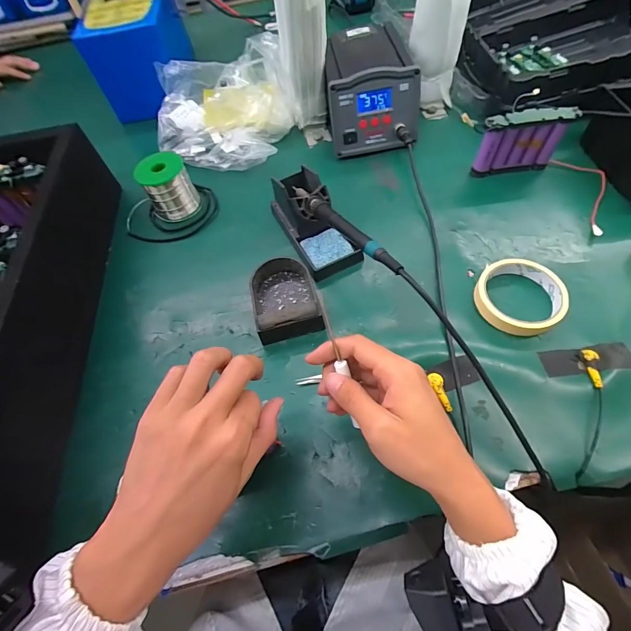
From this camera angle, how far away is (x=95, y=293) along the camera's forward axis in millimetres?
453

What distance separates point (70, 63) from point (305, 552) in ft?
4.223

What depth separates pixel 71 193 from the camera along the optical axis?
0.443 m

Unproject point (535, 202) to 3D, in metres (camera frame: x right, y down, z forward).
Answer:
(0.298, -0.152, 0.476)

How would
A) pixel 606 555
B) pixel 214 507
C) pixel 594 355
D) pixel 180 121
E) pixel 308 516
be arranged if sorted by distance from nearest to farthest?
pixel 214 507
pixel 308 516
pixel 594 355
pixel 180 121
pixel 606 555

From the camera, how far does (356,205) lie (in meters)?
0.503

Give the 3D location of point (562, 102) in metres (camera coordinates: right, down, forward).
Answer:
(0.355, -0.305, 0.505)

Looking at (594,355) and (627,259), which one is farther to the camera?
(627,259)

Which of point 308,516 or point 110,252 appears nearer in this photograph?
point 308,516

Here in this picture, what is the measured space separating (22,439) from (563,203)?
2.170 feet

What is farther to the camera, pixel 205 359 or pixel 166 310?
pixel 166 310

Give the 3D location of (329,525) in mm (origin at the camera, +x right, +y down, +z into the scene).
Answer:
(12, 186, 312)

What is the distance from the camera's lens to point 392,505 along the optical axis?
317 mm

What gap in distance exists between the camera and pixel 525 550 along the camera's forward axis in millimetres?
217

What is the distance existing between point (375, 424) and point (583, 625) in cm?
17.0

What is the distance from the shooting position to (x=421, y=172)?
0.539 metres

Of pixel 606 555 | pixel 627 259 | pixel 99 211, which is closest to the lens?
pixel 627 259

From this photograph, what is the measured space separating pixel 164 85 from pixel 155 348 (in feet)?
1.621

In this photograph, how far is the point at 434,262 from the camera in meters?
0.438

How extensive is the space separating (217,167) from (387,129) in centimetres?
27.2

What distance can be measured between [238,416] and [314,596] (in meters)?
0.357

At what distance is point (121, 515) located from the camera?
8.19 inches

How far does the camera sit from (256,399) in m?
0.249
